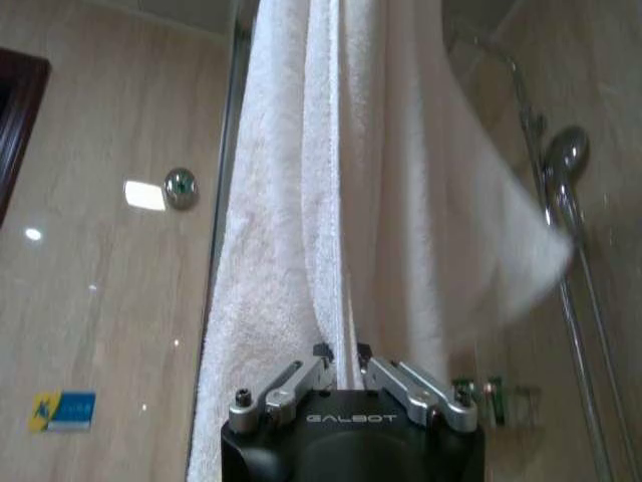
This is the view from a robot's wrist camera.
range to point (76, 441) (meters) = 0.758
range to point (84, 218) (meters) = 0.885
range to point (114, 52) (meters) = 1.033
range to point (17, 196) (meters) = 0.855
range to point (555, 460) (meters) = 0.828
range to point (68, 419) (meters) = 0.765
